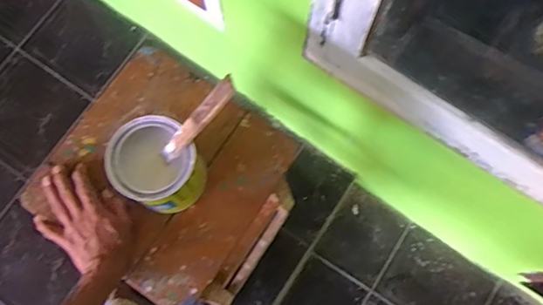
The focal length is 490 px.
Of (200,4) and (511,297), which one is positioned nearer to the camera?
(200,4)

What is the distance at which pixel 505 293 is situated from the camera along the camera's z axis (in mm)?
1436

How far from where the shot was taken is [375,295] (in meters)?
1.452

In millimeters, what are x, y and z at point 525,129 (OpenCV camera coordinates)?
(408, -37, 793)

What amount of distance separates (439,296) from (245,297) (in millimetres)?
564

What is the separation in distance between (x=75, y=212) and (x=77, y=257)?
2.50 inches

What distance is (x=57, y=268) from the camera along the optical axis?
4.736 ft

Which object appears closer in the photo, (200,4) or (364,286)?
(200,4)

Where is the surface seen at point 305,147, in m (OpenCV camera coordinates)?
(0.102, -0.014, 1.464)

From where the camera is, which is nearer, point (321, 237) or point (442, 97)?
point (442, 97)

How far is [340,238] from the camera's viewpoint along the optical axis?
148.2cm

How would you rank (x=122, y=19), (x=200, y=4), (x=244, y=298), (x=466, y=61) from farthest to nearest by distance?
(x=122, y=19) → (x=244, y=298) → (x=200, y=4) → (x=466, y=61)

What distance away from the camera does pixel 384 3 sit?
27.41 inches

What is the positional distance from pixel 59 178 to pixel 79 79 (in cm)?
96.0

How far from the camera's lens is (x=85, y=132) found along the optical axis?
0.740m

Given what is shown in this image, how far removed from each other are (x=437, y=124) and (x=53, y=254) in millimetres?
1134

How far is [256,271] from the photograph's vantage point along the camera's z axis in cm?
138.4

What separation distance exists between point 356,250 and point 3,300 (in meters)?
1.053

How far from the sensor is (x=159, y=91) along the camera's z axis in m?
0.755

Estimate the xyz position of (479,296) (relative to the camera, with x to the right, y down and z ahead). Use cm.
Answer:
(60.0, 41.6, 142.6)

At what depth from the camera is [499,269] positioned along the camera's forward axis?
142.7 cm

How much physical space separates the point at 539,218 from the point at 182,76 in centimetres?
108.9

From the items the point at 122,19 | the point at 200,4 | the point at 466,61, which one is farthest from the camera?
the point at 122,19
